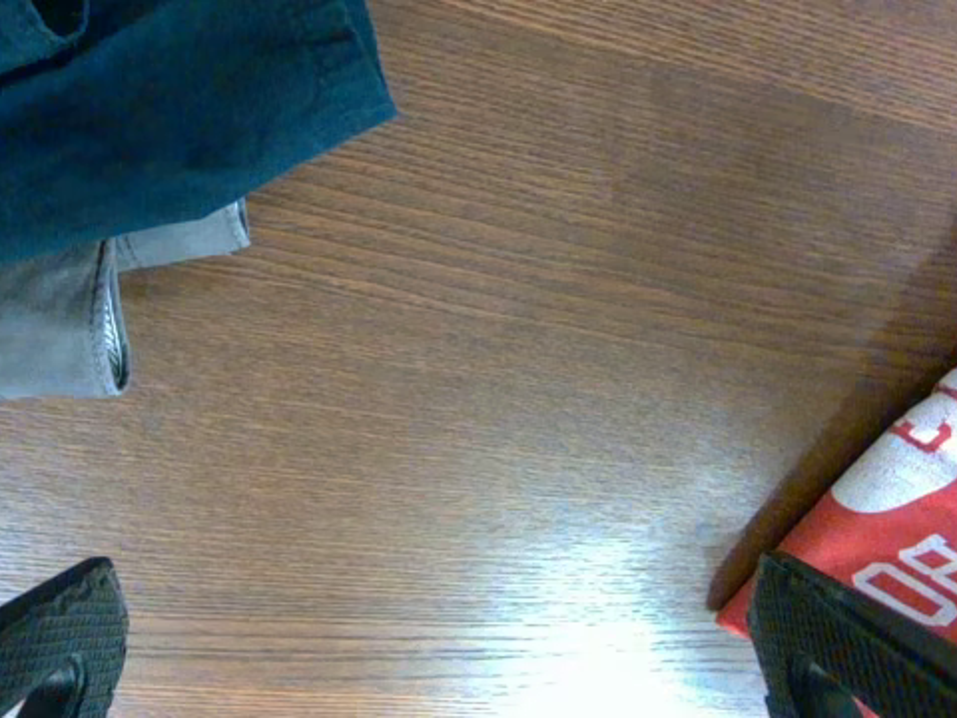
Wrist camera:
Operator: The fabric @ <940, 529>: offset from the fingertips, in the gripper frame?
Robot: 8.4 inches to the right / 4.5 inches down / 5.7 inches forward.
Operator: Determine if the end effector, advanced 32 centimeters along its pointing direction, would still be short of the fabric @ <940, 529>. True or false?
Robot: False.
